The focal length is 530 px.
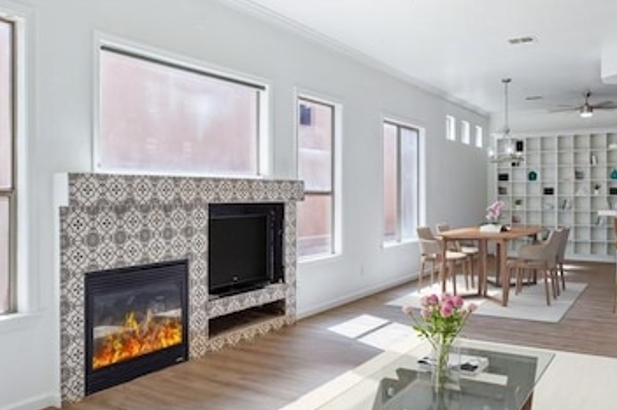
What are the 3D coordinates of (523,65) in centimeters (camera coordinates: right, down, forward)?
(287, -186, 687)

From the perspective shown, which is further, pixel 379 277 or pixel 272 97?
pixel 379 277

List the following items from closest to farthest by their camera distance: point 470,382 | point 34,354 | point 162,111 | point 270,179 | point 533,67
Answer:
1. point 470,382
2. point 34,354
3. point 162,111
4. point 270,179
5. point 533,67

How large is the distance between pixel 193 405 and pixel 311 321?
2.24 meters

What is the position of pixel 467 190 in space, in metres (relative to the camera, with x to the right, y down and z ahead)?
(3.13, -0.29, 10.24)

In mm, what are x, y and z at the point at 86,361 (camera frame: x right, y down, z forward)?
(-1451, 1033, 3656)

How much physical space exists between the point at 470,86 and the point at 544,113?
310cm

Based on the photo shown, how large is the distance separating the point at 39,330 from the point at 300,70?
3470mm

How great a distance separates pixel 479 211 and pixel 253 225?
706 cm

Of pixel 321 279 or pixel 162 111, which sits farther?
pixel 321 279

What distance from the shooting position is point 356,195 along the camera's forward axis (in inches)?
260

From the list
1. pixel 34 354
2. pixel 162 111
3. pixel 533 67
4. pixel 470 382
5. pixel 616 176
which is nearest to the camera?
pixel 470 382

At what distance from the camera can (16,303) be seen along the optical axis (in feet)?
11.2

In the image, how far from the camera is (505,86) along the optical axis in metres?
8.24

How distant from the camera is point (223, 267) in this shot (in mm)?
4854

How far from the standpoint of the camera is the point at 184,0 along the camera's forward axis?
4.36 meters

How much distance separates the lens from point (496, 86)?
8.27 m

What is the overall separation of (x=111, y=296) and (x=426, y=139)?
5.93 m

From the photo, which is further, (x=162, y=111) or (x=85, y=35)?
(x=162, y=111)

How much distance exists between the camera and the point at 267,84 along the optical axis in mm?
5199

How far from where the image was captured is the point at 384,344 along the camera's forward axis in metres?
4.62

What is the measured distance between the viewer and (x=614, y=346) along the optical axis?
441cm

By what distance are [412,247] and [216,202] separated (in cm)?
426
